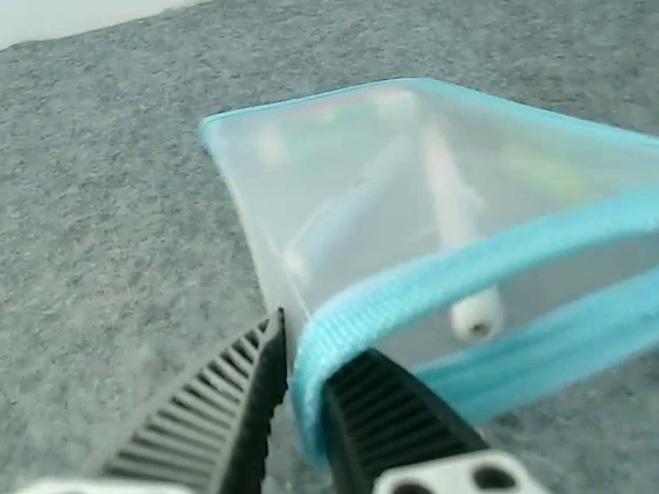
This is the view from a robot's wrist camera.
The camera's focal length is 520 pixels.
Estimate the distance between the camera and the white pen located at column 451, row 217.
A: 0.9 inches
B: 1.9 inches
C: 3.9 inches
D: 8.2 inches
Answer: D
How much deeper does the spot at column 55, row 266 sit in the image than the spot at column 384, row 472?
A: 1.0 inches
B: 1.8 inches
C: 3.3 inches
D: 6.0 inches
Answer: D
Tell me how far into the scene the spot at column 36, row 266 sits, measured from the camera.
A: 12.9 inches
B: 9.2 inches
C: 25.4 inches
D: 18.1 inches
Answer: B
Range to the spot at column 48, row 321?
A: 18.8 inches
B: 8.6 inches
Answer: B
The spot at column 407, row 217 is further than the spot at column 323, row 416 by how much?
A: 2.0 inches
B: 4.2 inches
Answer: B
Compute the depth of the spot at column 551, row 406 in camera coordinates.
A: 4.4 inches
B: 2.8 inches
C: 1.8 inches
D: 6.8 inches
Answer: D
what's the real distance the white pen located at column 451, row 217 to the spot at column 323, row 416
A: 4.9 inches
B: 2.5 inches
Answer: A
What's the straight distance from the spot at column 55, row 266 over to the spot at column 36, row 266 in inches?
Answer: 0.3 inches
